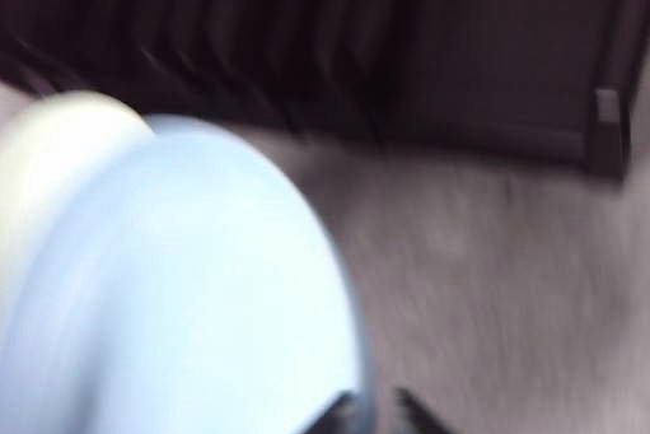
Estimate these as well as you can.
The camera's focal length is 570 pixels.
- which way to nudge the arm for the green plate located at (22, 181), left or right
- left
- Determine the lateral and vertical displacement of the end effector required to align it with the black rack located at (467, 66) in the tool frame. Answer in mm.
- right by 46 millimeters, then up by 74 millimeters
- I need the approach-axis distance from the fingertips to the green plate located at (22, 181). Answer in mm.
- about 187 millimeters
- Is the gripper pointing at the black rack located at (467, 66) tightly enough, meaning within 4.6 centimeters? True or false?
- false
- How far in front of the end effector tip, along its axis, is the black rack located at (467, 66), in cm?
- about 18.7 centimeters
